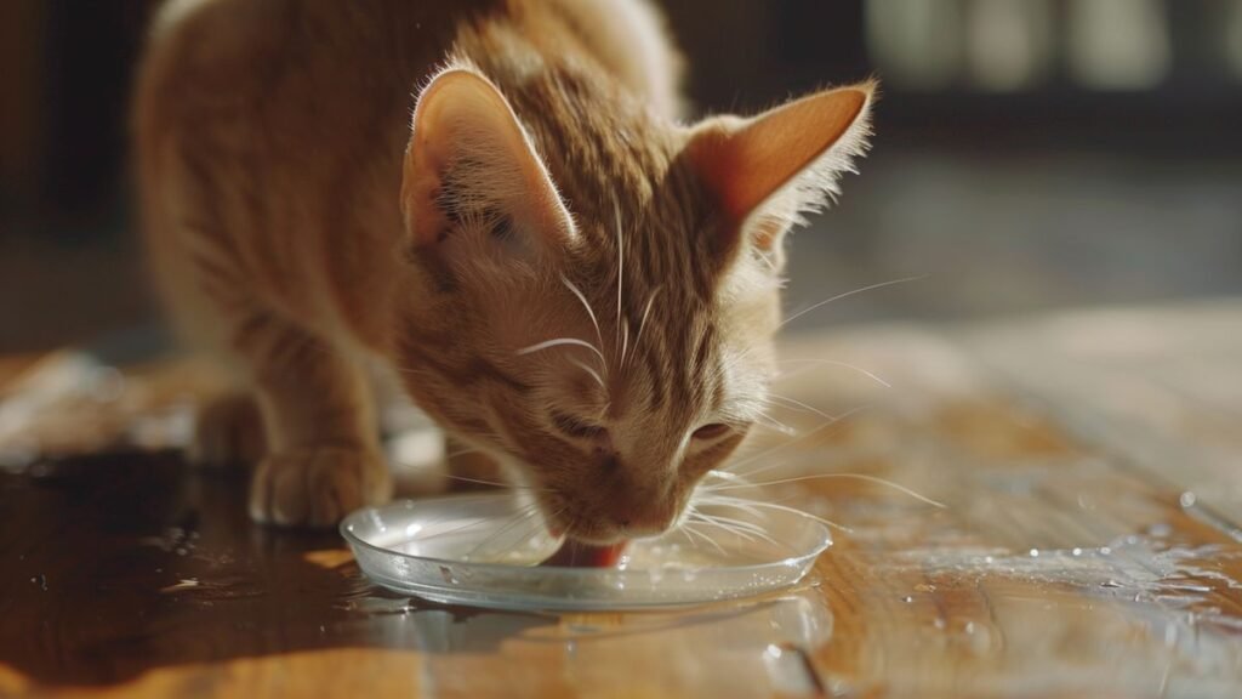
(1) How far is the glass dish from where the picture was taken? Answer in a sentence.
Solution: The picture puts the glass dish at a depth of 61.7 centimetres.
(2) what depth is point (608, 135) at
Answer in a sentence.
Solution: The depth of point (608, 135) is 62.5 centimetres.
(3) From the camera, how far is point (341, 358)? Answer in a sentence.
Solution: In this image, the depth of point (341, 358) is roughly 71.4 centimetres.
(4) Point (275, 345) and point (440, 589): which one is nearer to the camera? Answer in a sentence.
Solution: Between point (440, 589) and point (275, 345), the nearer to the camera turns out to be point (440, 589).
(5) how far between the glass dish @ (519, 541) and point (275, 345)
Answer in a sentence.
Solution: The 3D distance between the glass dish @ (519, 541) and point (275, 345) comes to 14.0 centimetres.
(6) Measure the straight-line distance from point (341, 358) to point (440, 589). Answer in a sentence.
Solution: From point (341, 358) to point (440, 589) it is 15.9 centimetres.
